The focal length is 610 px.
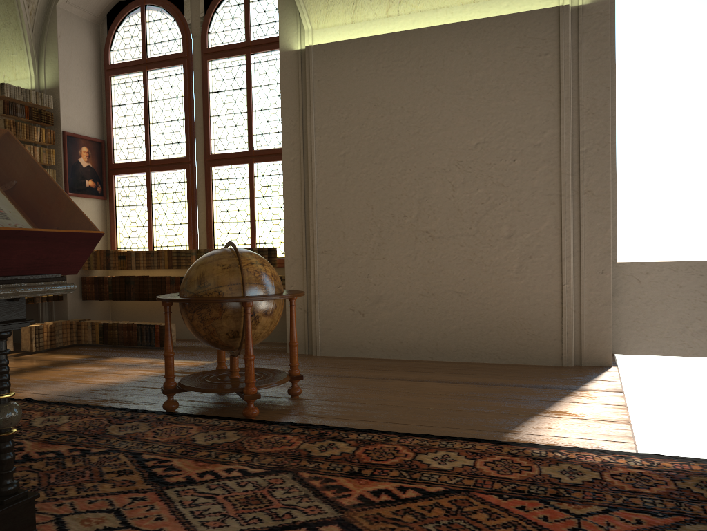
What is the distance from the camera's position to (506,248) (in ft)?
23.1

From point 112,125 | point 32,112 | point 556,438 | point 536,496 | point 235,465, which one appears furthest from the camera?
point 112,125

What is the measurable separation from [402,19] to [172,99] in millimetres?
4250

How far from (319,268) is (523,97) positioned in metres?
3.20

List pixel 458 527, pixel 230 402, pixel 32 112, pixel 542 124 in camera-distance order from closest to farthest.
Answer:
pixel 458 527 → pixel 230 402 → pixel 542 124 → pixel 32 112

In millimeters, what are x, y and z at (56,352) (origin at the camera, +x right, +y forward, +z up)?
(-4259, 8792, -1069)

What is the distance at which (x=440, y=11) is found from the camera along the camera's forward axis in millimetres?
7212

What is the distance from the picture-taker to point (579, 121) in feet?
22.3

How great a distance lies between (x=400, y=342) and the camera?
7561 mm

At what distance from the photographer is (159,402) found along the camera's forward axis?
18.3 feet

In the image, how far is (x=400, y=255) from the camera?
751 centimetres

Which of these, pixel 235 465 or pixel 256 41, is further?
pixel 256 41

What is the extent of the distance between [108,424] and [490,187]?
4.74 metres

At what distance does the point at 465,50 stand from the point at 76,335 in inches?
273

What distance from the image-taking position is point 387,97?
749cm

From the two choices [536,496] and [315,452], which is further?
[315,452]

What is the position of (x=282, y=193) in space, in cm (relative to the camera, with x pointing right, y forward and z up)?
(-107, 916, 126)

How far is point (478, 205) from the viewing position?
281 inches

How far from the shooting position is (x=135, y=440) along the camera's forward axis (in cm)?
433

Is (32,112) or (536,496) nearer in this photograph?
(536,496)

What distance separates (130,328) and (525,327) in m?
5.61

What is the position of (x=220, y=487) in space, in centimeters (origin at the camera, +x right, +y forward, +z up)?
(-74, 339, -116)

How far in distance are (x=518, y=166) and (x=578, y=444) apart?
3756 millimetres
